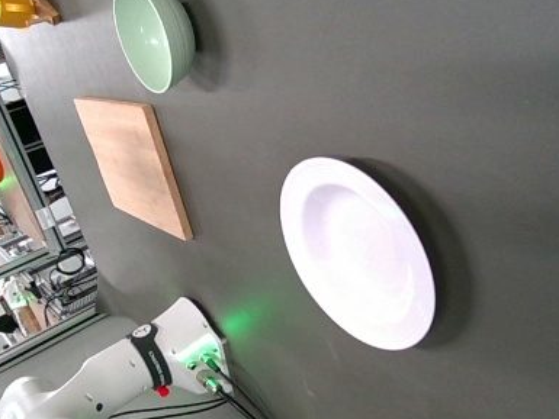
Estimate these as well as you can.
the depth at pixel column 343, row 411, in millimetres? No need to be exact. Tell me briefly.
The scene depth at pixel column 343, row 411 is 803 mm.
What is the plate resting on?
The plate is resting on a flat grey surface.
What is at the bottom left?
A white robot arm.
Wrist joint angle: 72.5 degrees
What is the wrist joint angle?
The wrist joint angle is 72.5 degrees.
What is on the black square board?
The board isn't black but light brown wood, and nothing is on it.
